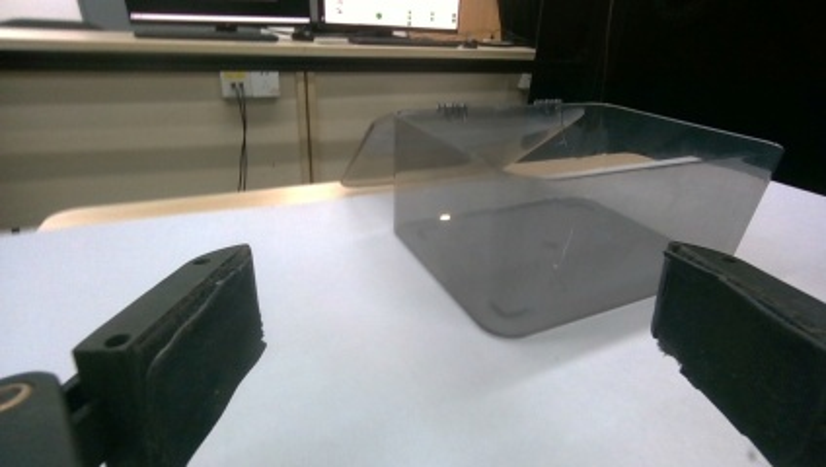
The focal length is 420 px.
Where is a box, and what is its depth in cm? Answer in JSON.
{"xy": [573, 234], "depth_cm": 23.0}
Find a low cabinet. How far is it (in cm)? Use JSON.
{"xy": [147, 137], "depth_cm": 124.9}
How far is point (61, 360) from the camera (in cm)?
21.3
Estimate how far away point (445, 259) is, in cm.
27.6
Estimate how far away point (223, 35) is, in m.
1.44
